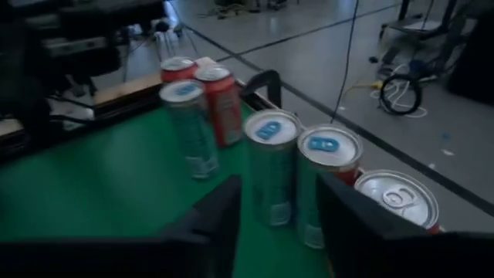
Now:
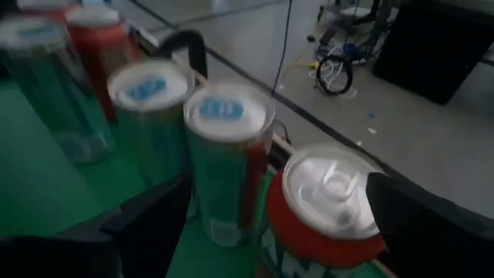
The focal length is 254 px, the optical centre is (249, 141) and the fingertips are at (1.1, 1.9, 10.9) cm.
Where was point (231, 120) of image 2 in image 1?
[330, 152]
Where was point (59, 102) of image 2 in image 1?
[193, 135]
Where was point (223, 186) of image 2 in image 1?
[321, 199]
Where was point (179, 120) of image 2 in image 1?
[291, 151]
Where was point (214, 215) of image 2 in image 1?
[310, 221]
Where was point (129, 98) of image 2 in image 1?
[258, 136]
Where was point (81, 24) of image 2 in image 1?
[205, 79]
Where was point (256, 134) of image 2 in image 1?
[350, 163]
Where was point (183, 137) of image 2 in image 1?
[291, 162]
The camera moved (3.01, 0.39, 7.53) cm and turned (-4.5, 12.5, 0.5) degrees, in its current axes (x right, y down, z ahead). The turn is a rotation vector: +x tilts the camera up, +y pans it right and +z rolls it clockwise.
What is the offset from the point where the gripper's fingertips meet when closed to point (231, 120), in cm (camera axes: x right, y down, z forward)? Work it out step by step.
Same point in image 1: (330, 152)
Lens distortion: small
Without the rotation = (330, 152) rotated by (4.5, -12.5, -0.5) degrees = (272, 131)
Parallax in x = 272 - 231 = 41 px
Pixels from centre = 272 - 249 = 23 px
Depth = (focal length * move right - pixels from centre * move ahead) / parallax = (254 * 3.01 - 23 * 7.53) / 41 = (764.54 - 173.19) / 41 = 591.35 / 41 = 14.4 cm
Right of the camera = (x - centre x) * depth / focal length = (231 - 249) * 14.4 / 254 = -1.0 cm
Down from the camera = (y - centre y) * depth / focal length = (120 - 141) * 14.4 / 254 = -1.2 cm
From the fingertips = (right, down, depth) - fingertips = (-1.0, -1.2, 14.4) - (1.1, 1.9, 10.9) = (-2.1, -3.1, 3.5) cm
Would closing now pinch that exact spot? no
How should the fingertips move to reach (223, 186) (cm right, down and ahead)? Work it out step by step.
Same point in image 1: (321, 199)
Lens distortion: small
Without the rotation = (321, 199) rotated by (4.5, -12.5, -0.5) degrees = (264, 176)
Parallax in x = 264 - 223 = 41 px
Pixels from centre = 264 - 249 = 15 px
Depth = (focal length * move right - pixels from centre * move ahead) / parallax = (254 * 3.01 - 15 * 7.53) / 41 = (764.54 - 112.95) / 41 = 651.59 / 41 = 15.9 cm
Right of the camera = (x - centre x) * depth / focal length = (223 - 249) * 15.9 / 254 = -1.6 cm
Down from the camera = (y - centre y) * depth / focal length = (186 - 141) * 15.9 / 254 = 2.8 cm
From the fingertips = (right, down, depth) - fingertips = (-1.6, 2.8, 15.9) - (1.1, 1.9, 10.9) = (-2.7, 0.9, 5.0) cm
Would closing now pinch that exact spot? no
